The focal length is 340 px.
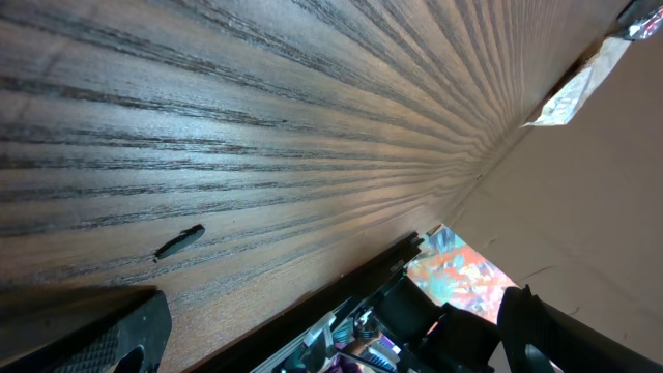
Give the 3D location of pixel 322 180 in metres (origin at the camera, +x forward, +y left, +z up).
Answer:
(0.123, 0.003, 0.002)

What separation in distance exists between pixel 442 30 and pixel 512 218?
727 mm

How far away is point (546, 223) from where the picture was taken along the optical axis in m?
0.692

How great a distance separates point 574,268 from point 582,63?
0.433 meters

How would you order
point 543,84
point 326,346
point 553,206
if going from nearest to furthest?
point 326,346, point 543,84, point 553,206

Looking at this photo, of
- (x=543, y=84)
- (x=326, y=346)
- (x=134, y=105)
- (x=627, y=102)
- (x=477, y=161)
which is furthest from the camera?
(x=627, y=102)

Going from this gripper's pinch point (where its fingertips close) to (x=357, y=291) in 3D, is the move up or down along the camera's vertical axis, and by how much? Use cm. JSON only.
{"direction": "down", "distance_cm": 6.4}

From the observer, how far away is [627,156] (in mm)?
604

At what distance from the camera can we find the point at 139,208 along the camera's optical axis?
67mm

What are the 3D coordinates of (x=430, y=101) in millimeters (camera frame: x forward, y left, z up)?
(144, -42, 37)

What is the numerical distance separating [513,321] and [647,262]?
29.70 inches

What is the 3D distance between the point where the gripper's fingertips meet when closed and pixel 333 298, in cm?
20.3

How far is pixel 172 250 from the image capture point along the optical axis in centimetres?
8.6

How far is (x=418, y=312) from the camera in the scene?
37.7 centimetres

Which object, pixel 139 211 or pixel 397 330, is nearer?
pixel 139 211

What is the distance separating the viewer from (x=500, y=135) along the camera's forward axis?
42.2 centimetres

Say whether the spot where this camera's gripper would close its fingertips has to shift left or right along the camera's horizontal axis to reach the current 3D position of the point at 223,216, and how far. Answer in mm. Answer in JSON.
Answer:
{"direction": "left", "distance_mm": 29}

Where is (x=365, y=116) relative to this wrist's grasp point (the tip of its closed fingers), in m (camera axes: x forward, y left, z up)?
(0.015, -0.012, 0.057)

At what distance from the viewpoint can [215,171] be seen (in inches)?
2.98

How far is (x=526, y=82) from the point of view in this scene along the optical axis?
0.286 m

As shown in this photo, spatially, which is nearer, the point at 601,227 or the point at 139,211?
the point at 139,211

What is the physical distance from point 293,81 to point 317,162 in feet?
0.131

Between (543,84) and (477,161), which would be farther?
(477,161)

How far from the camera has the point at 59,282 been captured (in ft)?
0.215

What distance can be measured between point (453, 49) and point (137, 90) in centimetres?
10.9

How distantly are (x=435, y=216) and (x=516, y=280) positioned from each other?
0.345 meters

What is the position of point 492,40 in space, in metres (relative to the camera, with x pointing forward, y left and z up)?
(0.146, -0.070, 0.064)
